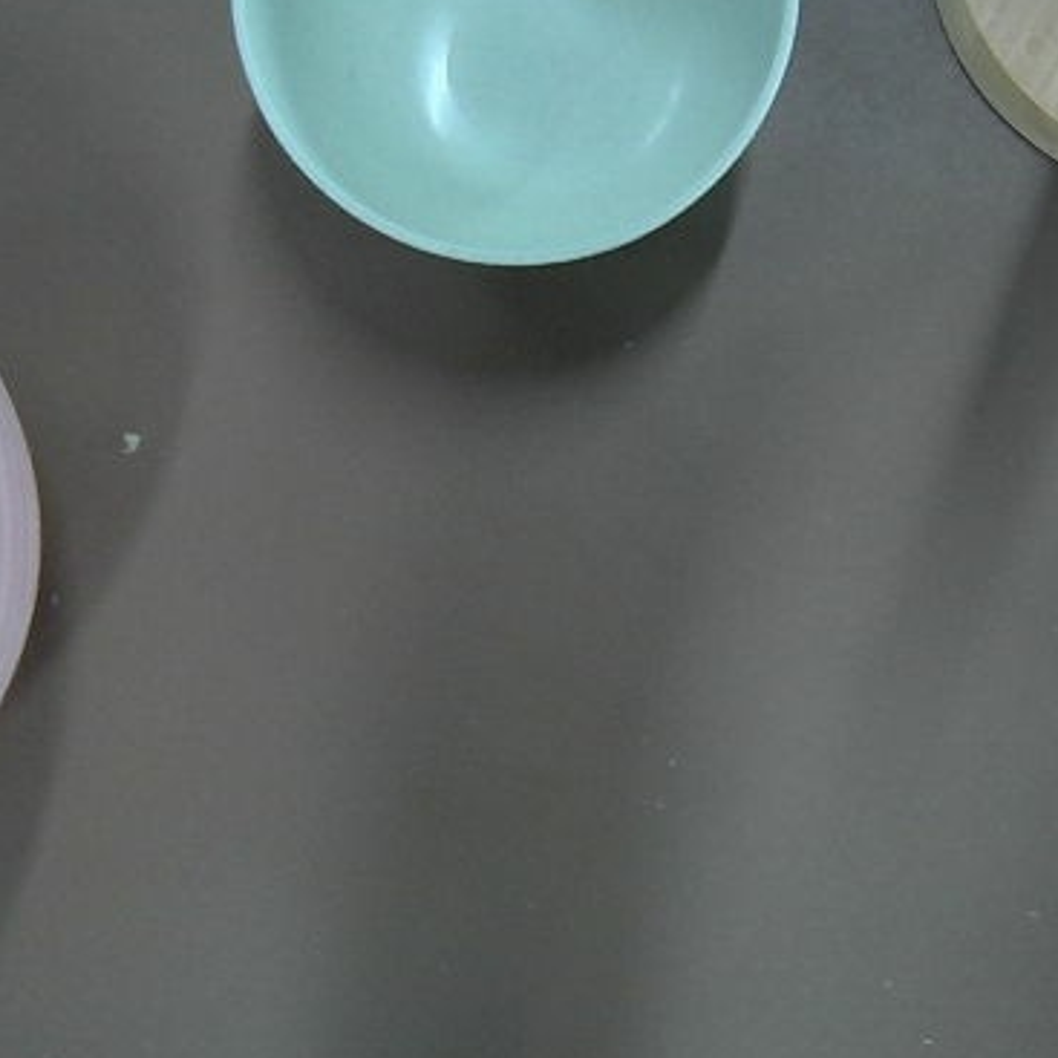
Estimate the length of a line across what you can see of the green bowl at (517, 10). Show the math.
Real span ≈ 13.2 cm
Edges: (237, 33), (794, 33)
Span in pixels = 794 - 237 = 557 px
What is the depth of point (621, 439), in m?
0.369
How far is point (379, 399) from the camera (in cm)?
37.0
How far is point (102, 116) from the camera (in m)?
0.374
